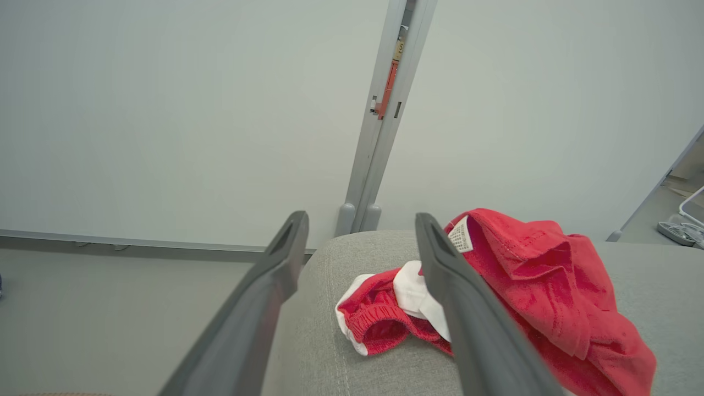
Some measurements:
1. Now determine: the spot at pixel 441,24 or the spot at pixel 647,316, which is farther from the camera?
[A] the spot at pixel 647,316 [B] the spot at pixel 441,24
B
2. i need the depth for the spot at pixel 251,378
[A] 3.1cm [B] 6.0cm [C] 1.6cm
B
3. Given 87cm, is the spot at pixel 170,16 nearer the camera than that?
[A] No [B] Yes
B
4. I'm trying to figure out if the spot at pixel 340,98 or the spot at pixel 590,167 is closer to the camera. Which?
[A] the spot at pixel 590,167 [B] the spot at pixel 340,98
B
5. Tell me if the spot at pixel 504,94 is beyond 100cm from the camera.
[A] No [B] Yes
A
